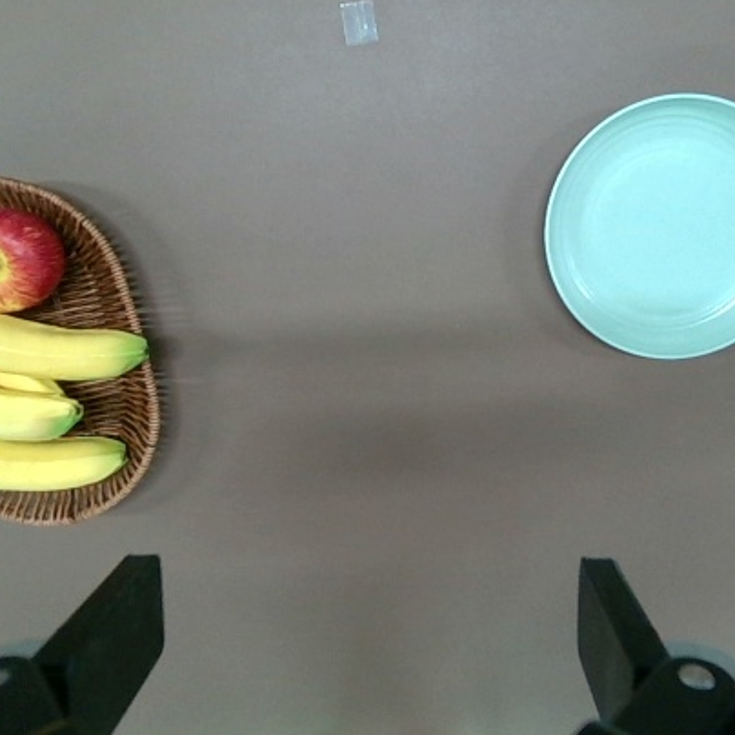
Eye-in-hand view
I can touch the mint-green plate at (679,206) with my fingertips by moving 20.8 cm to the right, 10.5 cm up and 37.9 cm forward.
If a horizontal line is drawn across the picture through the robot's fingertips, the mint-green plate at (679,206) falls above it.
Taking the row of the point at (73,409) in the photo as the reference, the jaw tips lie below it.
